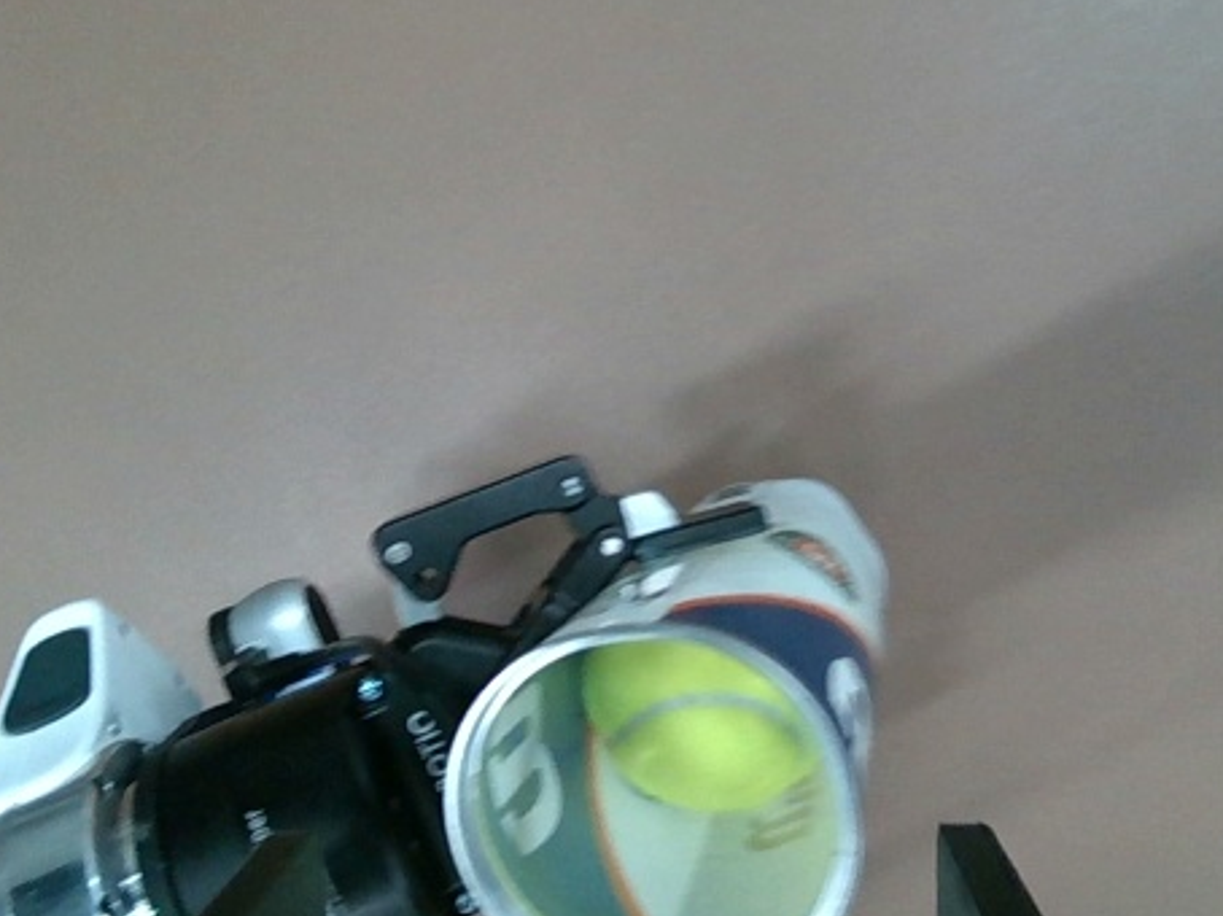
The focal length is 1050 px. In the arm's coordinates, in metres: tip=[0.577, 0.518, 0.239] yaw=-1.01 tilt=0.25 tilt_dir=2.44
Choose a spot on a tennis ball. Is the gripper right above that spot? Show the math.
Tennis ball: at (701, 726)
Going straight down, the gripper lands at: (734, 659)
Error right in the picture ~ -0.009 m
Error up in the picture ~ -0.018 m
Picture right, in the arm's axes = (cos(yaw), sin(yaw)) = (cos(-1.01), sin(-1.01)) = (0.532, -0.847)
Picture up, in the arm's axes = (-sin(yaw), cos(yaw)) = (0.847, 0.532)
Move = error right * picture right + error up * picture up = -0.009 * (0.532, -0.847) + (-0.018) * (0.847, 0.532) = (-0.020, -0.002) m
Goal = tip + move = (0.577, 0.518) + (-0.020, -0.002) = (0.557, 0.516) m
Length of the move = sqrt((-0.020)**2 + (-0.002)**2) = 0.02010 m
Lined up (within 0.02 m)? 0.02010 >= 0.02, so no
